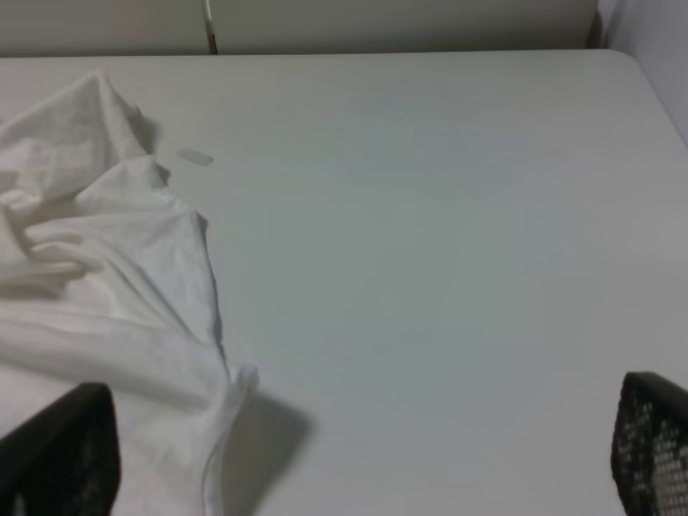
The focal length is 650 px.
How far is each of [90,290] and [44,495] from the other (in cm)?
36.6

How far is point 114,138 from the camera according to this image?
0.530 metres

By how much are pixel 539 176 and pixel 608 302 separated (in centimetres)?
13.6

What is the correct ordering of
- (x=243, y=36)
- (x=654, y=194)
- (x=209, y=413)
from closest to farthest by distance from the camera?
(x=209, y=413), (x=654, y=194), (x=243, y=36)

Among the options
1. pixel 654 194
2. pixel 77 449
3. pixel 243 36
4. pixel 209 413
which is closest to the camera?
pixel 77 449

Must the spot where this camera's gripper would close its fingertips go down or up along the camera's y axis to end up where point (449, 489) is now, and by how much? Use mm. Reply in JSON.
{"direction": "down", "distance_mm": 94}

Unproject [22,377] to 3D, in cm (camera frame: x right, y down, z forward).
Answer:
(-19.5, 7.1, 39.9)

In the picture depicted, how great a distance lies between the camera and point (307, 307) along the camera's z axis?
445 mm

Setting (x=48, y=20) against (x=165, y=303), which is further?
(x=48, y=20)

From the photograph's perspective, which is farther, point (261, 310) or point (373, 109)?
point (373, 109)

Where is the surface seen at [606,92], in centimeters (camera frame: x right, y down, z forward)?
(25.0, -16.0, 61.7)

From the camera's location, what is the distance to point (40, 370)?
0.399 metres

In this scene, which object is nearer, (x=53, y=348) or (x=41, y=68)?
(x=53, y=348)

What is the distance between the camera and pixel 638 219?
501mm

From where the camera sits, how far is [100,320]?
1.306 feet

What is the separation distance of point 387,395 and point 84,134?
31.6cm

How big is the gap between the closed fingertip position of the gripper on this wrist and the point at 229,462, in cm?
27.1

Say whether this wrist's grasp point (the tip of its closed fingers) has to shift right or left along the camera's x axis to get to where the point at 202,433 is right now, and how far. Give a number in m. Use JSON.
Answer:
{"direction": "left", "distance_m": 0.080}

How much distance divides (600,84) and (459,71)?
134 millimetres

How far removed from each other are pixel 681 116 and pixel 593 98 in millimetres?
76

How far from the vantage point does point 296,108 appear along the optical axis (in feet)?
2.002

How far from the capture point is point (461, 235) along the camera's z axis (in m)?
0.492

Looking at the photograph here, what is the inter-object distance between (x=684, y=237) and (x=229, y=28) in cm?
47.4

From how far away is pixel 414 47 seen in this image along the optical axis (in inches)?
27.61

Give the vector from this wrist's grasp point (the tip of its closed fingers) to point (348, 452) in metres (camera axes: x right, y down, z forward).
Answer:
(-0.001, 0.078, 0.252)

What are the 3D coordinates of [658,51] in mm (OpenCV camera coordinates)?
(296, -198, 613)

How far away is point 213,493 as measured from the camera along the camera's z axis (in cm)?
34.5
